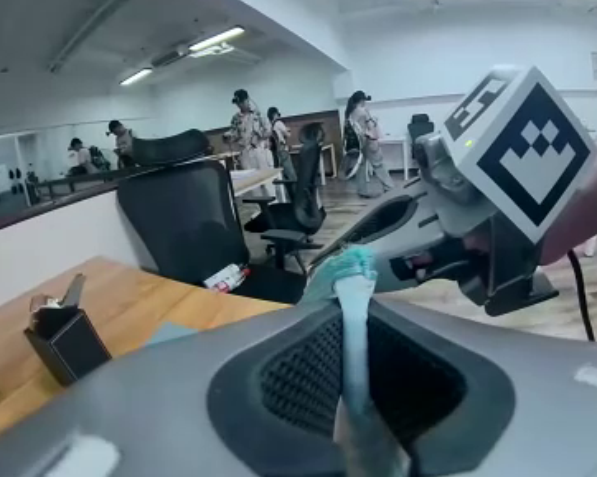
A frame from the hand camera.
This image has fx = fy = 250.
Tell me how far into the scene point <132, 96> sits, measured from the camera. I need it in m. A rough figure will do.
4.92

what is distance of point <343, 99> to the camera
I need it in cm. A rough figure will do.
390

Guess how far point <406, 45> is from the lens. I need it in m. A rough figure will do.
3.03

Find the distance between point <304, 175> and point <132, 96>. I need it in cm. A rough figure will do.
577

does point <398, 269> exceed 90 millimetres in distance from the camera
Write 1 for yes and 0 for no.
1

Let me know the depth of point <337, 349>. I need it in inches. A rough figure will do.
4

